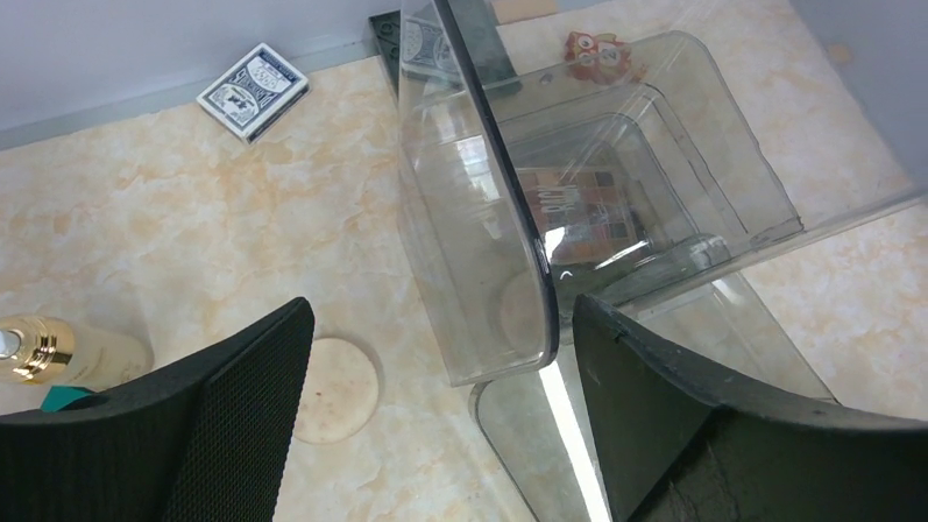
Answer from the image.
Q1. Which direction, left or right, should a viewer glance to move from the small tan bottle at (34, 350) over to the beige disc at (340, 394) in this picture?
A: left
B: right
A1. B

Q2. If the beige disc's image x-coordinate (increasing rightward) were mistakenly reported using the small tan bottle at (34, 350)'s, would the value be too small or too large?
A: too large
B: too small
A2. B

